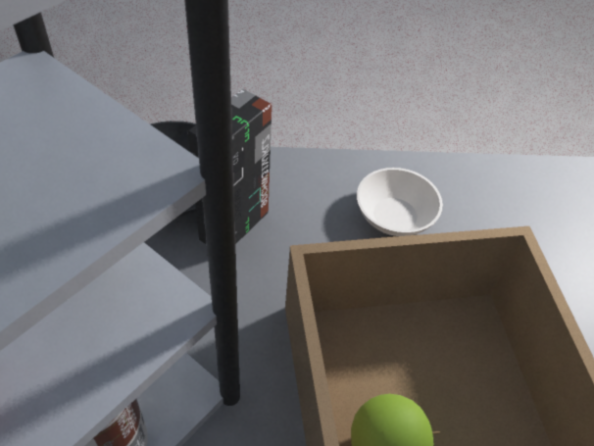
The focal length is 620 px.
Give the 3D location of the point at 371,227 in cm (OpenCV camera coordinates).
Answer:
(9.7, 0.6, 80.9)

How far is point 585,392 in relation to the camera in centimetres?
56.9

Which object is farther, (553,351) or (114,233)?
(553,351)

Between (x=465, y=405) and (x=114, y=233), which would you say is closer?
(x=114, y=233)

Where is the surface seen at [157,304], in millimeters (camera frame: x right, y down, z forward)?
(-115, 67, 515)

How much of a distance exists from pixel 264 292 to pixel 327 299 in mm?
81

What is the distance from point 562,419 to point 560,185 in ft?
1.238

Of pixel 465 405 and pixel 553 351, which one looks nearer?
pixel 553 351

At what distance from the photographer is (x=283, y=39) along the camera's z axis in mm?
2176

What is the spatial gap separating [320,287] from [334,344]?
0.069m

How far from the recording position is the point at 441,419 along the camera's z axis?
648mm

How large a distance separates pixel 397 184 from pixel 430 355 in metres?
0.246

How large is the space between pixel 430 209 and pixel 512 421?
0.280 metres

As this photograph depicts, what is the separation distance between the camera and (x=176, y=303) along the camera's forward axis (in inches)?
20.34

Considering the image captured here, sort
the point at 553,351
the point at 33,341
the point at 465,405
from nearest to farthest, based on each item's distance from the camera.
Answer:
the point at 33,341, the point at 553,351, the point at 465,405

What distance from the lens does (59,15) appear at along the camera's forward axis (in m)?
2.191

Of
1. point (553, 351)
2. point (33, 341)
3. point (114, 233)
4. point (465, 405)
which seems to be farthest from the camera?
point (465, 405)

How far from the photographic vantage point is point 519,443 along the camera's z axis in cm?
63.6

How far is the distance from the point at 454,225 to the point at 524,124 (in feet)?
4.237

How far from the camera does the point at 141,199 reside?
0.372 metres

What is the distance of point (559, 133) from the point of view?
194.5 cm

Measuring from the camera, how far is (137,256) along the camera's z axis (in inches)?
21.43

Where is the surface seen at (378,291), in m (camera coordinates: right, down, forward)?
(0.093, 0.078, 0.706)
